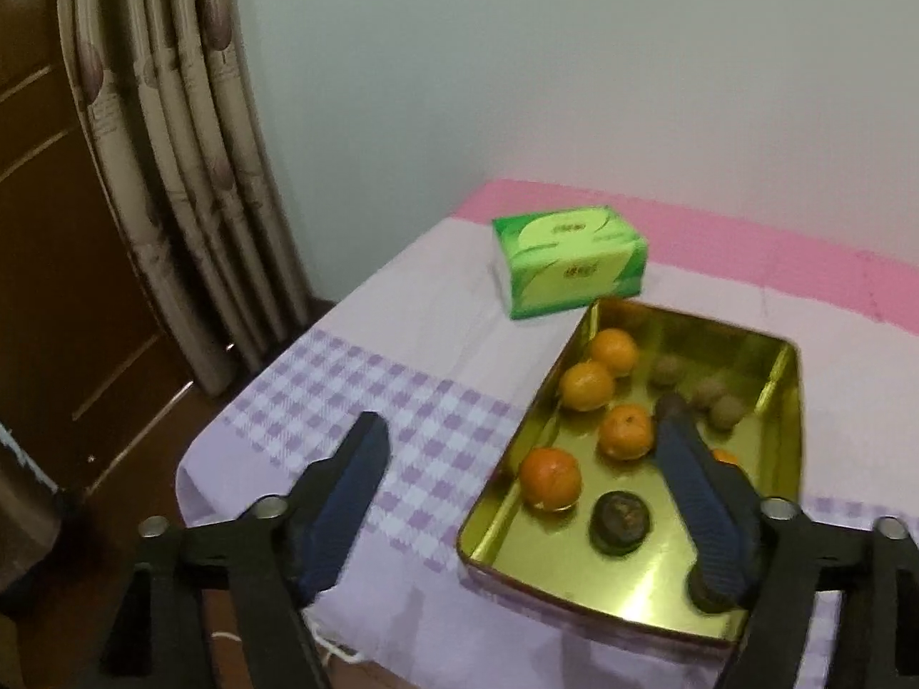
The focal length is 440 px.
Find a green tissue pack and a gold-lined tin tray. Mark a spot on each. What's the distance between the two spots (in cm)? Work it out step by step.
Green tissue pack: at (557, 260), depth ~ 38.5 cm
Gold-lined tin tray: at (541, 553), depth ~ 23.6 cm
Offset across the image ~ 19.1 cm
Depth offset = 38.5 - 23.6 = 14.9 cm
Total distance = sqrt(offset across the image**2 + depth offset**2) = sqrt(19.1**2 + 14.9**2) = 24.2 cm
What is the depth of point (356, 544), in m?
0.238
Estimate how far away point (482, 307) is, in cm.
42.7
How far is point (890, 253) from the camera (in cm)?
44.9
